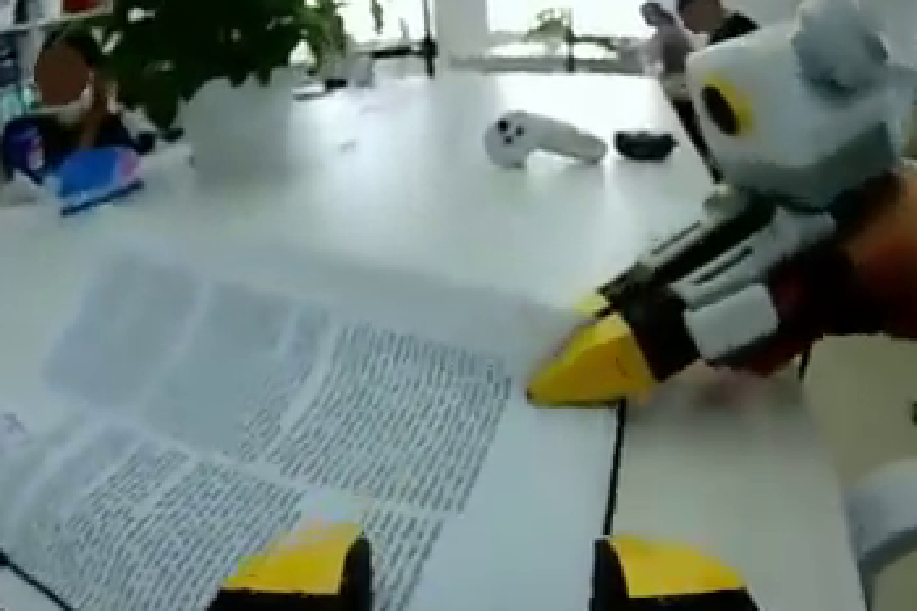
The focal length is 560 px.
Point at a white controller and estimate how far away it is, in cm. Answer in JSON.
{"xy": [514, 135], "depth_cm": 57.2}
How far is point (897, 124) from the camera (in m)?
0.154
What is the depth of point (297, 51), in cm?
58.7
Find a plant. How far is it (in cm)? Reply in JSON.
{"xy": [224, 11], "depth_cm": 49.9}
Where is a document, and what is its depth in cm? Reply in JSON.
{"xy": [229, 402], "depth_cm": 21.9}
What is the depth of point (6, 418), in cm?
19.7
